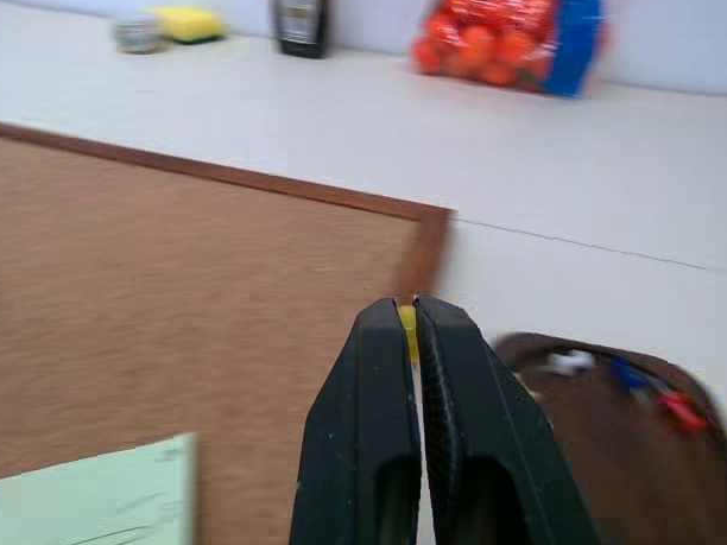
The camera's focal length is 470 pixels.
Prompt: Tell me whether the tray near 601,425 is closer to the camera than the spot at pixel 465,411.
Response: Nope.

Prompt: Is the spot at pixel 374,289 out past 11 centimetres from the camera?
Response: Yep.

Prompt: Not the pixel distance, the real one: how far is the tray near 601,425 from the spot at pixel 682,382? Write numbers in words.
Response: Five centimetres.

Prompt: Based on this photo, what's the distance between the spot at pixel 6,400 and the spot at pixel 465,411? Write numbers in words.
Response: Seventeen centimetres.

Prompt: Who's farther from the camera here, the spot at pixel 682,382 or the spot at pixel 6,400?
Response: The spot at pixel 682,382.

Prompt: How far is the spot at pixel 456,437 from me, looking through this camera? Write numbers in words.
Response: Six centimetres.

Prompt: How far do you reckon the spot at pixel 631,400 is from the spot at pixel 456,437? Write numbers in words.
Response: Fifteen centimetres.

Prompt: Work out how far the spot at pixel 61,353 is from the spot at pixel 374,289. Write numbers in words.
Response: Thirteen centimetres.

